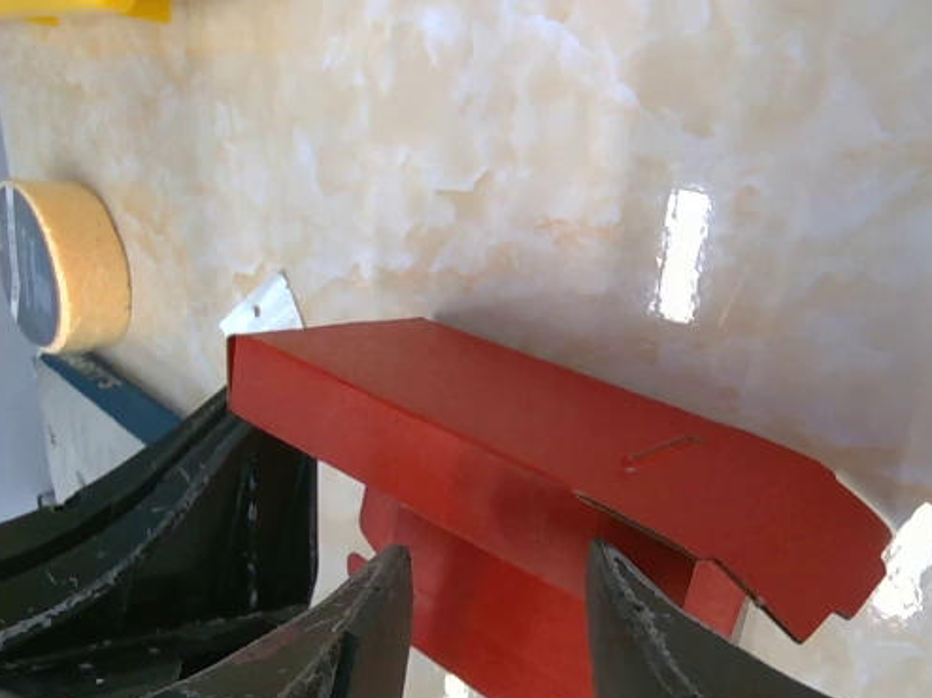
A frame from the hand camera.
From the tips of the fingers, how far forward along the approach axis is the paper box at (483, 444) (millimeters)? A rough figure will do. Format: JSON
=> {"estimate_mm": 29}
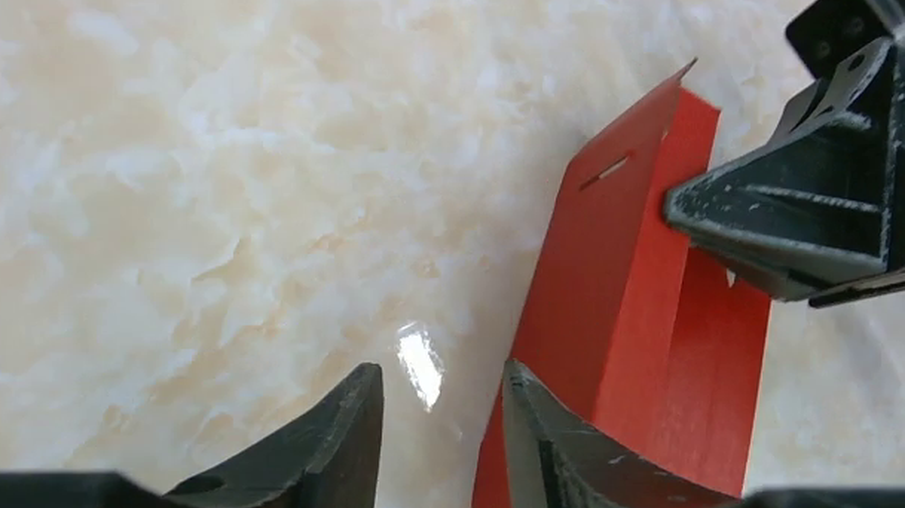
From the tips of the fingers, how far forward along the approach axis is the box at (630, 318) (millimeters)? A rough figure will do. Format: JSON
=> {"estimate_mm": 46}
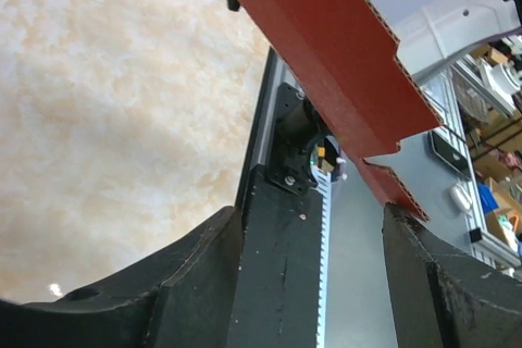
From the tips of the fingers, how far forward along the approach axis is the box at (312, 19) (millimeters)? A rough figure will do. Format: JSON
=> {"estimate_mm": 29}
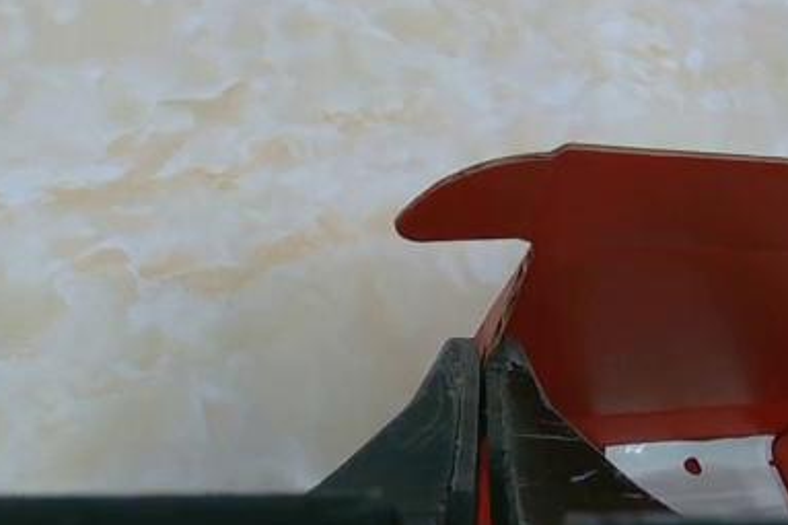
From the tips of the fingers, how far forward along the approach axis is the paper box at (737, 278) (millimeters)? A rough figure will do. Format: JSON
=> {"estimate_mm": 17}
